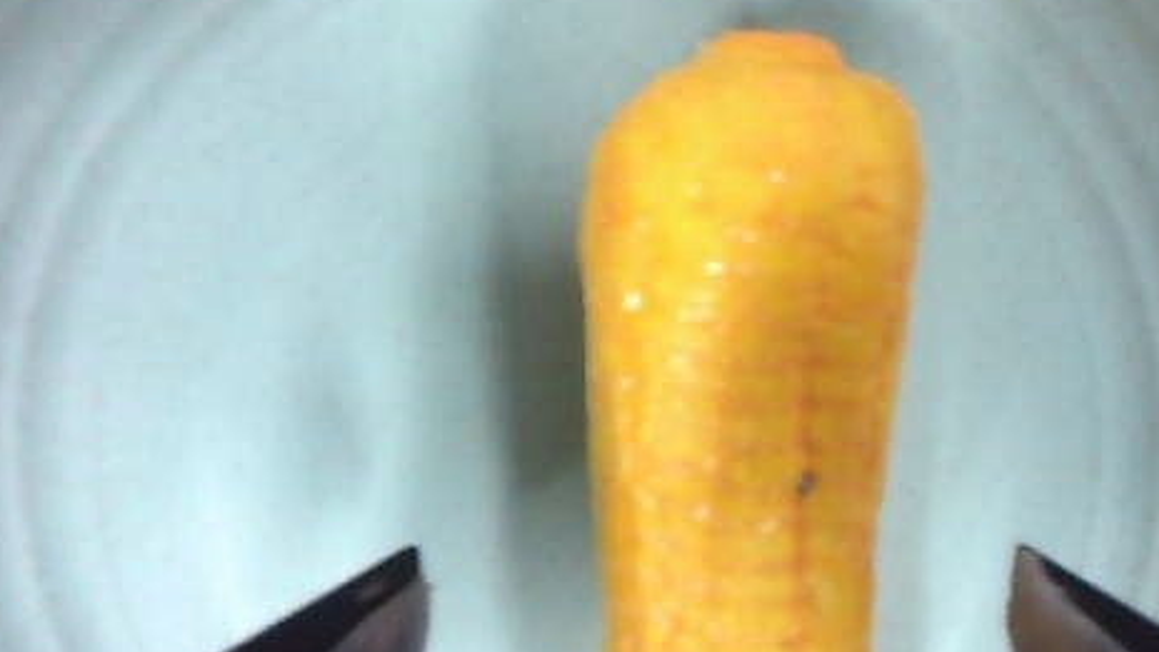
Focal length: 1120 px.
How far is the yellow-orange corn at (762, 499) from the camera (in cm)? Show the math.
Real size ~ 3.3 cm
Edges: (594, 489), (879, 507)
Size in the image = sqrt((879 - 594)**2 + (507 - 489)**2) = 286 px
Distance = focal length * real size / size in the image = 1120 * 3.3 / 286 = 12.9 cm
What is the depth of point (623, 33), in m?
0.154
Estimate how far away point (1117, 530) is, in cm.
16.7
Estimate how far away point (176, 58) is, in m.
0.145
